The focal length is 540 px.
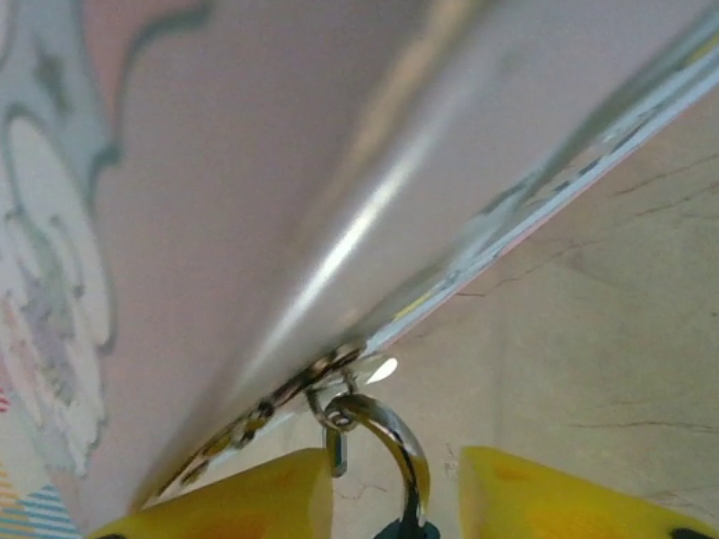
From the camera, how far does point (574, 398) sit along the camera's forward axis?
0.105 metres

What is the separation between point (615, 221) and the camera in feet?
0.285

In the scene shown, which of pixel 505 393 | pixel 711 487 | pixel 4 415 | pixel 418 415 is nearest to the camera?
pixel 711 487

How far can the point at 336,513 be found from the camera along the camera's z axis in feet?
0.668

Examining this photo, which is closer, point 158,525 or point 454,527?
point 158,525

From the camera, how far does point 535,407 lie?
11.3cm

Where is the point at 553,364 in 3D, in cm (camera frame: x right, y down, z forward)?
(3.9, 1.9, 10.6)

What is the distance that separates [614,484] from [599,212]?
0.056 m

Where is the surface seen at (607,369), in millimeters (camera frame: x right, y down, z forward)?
(46, 18, 98)

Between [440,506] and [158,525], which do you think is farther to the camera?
[440,506]

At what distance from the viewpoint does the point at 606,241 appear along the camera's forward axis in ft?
0.293

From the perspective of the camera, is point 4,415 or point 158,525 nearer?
point 158,525

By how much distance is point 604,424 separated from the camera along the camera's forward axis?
0.102 meters

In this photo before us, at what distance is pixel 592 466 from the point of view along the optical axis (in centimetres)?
10.8

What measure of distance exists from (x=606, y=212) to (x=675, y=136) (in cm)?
1.6

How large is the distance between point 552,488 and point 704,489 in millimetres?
40

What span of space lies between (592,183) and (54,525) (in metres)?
0.663

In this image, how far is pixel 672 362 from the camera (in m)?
0.088

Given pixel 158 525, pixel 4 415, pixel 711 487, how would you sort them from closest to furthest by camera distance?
pixel 158 525, pixel 711 487, pixel 4 415

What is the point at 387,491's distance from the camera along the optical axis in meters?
0.171

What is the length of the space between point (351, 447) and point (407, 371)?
0.163ft

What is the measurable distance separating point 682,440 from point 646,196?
44 millimetres

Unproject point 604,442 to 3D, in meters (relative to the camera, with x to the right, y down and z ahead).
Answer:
(0.048, 0.034, 0.104)
